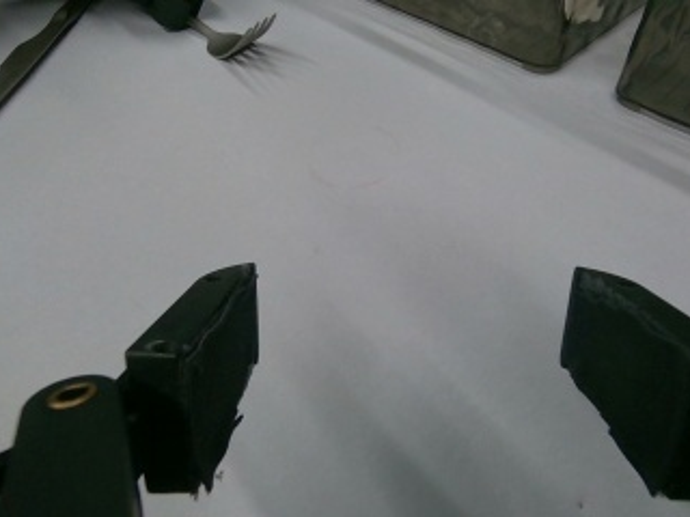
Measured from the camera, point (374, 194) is 18.5cm away.
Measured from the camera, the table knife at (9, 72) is 27.1cm away.
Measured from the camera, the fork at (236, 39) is 27.0cm away.
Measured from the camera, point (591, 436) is 12.1cm away.
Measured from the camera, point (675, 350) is 6.5cm away.
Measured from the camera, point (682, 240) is 15.2cm away.
